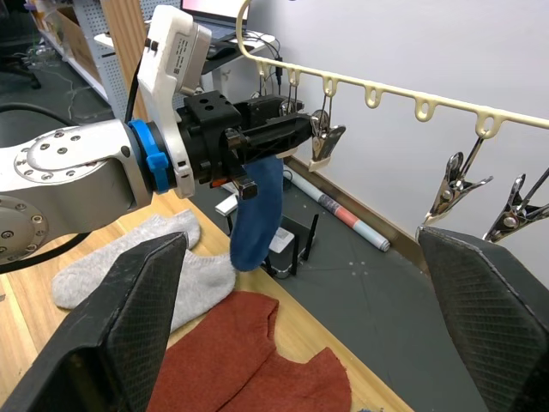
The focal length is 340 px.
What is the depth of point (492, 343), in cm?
7.0
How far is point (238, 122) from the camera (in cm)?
22.9
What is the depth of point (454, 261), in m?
0.085
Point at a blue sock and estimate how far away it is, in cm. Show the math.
Location: (256, 215)
Edge pixels: (238, 209), (281, 218)
Apparent size = √((281 − 238)² + (218 − 209)²) = 44 px
Actual size ≈ 4.8 cm
Depth = focal length × actual size ÷ apparent size = 340 × 4.8 ÷ 44 = 37.1 cm
